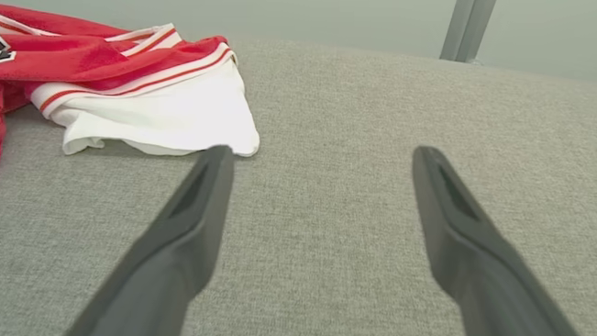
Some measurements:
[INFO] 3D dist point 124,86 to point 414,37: 19.9 in.
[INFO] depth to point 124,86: 12.2 in.
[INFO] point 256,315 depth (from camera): 7.9 in.
